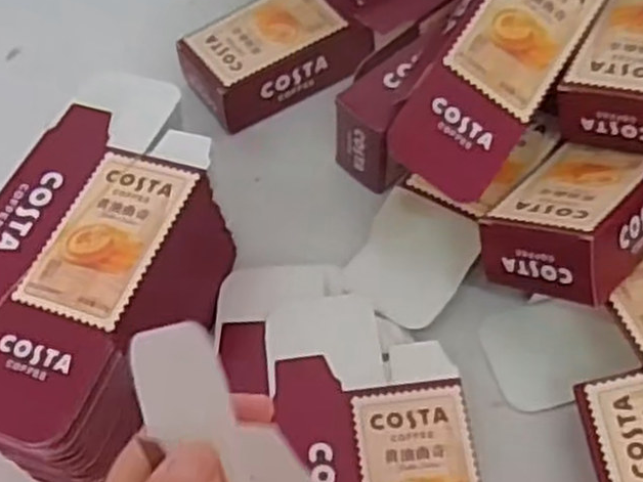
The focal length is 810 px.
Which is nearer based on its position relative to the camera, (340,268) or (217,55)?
(340,268)

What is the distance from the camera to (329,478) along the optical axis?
0.359m

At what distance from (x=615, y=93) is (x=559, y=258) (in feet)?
0.293

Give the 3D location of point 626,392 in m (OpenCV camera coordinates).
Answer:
(0.129, 0.064, 0.350)

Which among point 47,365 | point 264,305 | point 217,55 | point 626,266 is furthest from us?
point 217,55

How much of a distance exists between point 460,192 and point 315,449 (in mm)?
137

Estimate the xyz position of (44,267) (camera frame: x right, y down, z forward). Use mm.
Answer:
(-121, 12, 352)

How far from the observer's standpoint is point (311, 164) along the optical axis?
0.472m

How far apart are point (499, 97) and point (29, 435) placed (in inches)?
10.21

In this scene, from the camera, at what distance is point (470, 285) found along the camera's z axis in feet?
1.386

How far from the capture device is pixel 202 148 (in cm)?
38.8

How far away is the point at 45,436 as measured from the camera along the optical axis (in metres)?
0.315

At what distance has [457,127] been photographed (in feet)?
1.274

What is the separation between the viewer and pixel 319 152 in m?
0.475

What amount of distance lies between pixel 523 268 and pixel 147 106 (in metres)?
0.198

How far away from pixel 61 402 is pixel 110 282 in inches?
2.12

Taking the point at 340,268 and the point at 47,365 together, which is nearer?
the point at 47,365

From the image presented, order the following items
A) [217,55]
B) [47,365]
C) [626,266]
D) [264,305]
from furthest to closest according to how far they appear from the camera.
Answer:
1. [217,55]
2. [264,305]
3. [626,266]
4. [47,365]

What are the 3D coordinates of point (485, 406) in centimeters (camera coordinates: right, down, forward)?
(7.9, 7.9, 39.2)

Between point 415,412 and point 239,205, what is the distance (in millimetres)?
157

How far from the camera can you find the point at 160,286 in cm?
35.7

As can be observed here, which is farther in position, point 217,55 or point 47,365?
point 217,55

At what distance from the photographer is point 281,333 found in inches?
15.66
